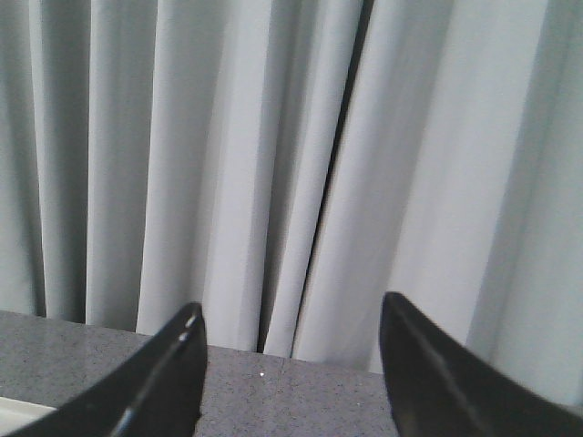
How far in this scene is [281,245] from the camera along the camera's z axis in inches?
25.46

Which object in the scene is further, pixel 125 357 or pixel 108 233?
pixel 108 233

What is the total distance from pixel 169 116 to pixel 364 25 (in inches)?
11.39

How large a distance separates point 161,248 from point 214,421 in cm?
25.7

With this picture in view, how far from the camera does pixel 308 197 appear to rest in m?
0.611

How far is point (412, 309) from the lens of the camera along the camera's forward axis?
0.101m

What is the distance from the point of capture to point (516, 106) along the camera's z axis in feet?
1.842

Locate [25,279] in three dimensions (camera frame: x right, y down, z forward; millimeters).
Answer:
(-408, 112, 703)

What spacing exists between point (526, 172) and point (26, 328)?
73.5cm

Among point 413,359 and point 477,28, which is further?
point 477,28

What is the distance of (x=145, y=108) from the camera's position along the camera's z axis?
0.650 metres

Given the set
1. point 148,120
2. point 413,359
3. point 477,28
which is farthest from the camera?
point 148,120

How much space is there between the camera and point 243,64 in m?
0.587

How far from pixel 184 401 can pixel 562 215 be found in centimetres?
65.4

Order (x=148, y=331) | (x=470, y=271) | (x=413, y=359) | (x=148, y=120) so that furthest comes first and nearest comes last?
(x=148, y=331) → (x=148, y=120) → (x=470, y=271) → (x=413, y=359)

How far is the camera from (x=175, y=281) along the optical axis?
68.6 centimetres

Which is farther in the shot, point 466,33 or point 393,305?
point 466,33

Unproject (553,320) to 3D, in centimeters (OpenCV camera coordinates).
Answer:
(37.2, 15.9, 63.6)

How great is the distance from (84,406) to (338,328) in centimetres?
62.1

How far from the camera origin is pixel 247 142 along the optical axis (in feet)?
1.970

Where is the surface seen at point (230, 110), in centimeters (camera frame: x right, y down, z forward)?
(-8.0, -13.3, 61.4)

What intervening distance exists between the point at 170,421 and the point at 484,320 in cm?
64.4

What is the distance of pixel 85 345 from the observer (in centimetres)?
63.6
